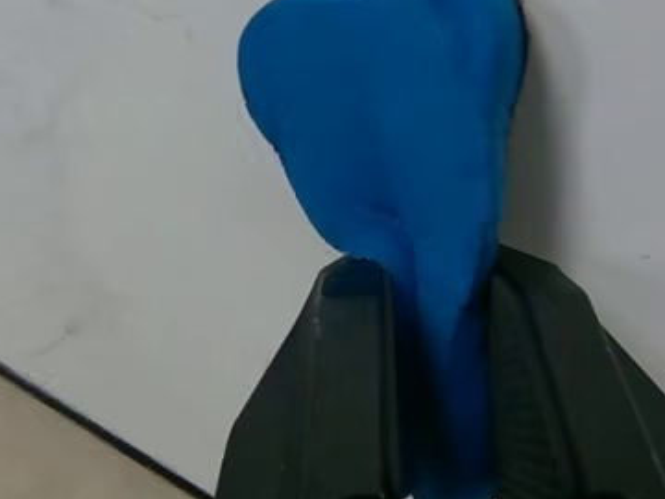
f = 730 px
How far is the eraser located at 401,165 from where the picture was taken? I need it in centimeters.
9.0
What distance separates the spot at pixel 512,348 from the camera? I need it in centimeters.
7.8
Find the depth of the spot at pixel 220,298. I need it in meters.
0.139
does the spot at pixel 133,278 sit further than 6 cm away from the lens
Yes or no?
yes
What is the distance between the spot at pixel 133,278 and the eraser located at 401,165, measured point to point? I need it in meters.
0.076
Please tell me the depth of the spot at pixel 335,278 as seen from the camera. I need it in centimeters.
8.7
